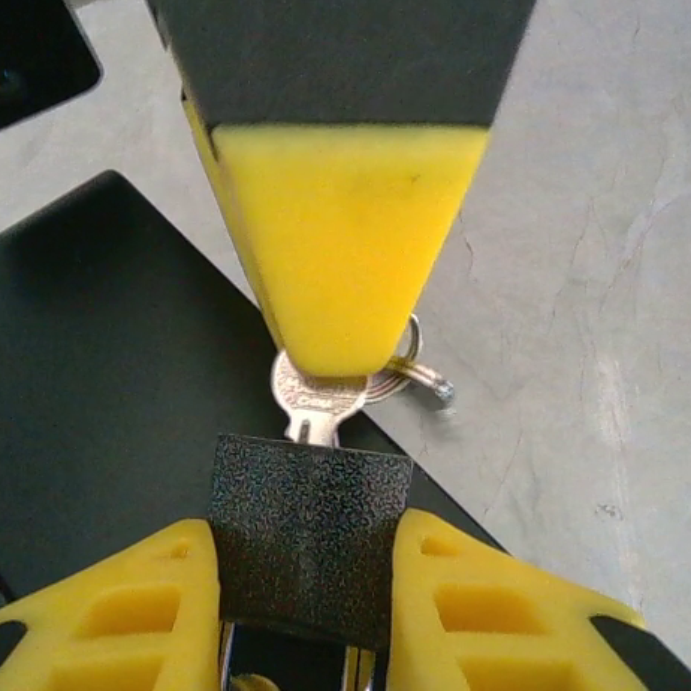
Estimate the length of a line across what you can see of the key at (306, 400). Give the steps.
Actual size: about 1.4 cm
Edges: (273, 390), (349, 415)
Apparent size = sqrt((349 - 273)^2 + (415 - 390)^2) = 80 px
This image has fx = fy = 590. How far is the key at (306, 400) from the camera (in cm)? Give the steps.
Distance from the camera = focal length * actual size / apparent size = 590 * 1.4 / 80 = 10.3 cm
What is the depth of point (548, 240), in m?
0.348
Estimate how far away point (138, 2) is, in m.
0.446
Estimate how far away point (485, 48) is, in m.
0.067
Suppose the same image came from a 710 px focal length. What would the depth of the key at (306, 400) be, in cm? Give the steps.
Distance from the camera = focal length * actual size / apparent size = 710 * 1.4 / 80 = 12.4 cm
